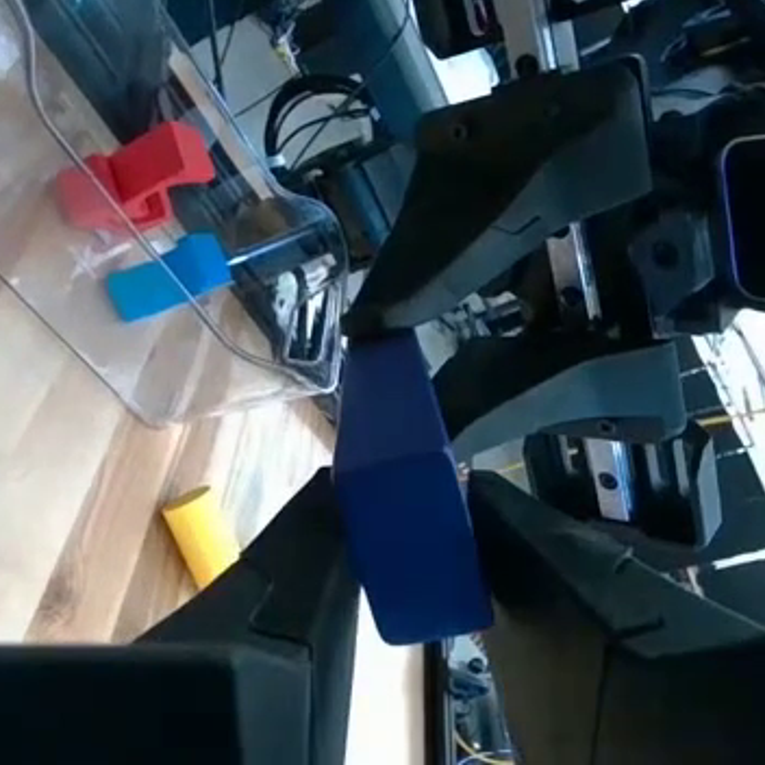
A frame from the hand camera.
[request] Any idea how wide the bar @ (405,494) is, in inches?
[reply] 0.6
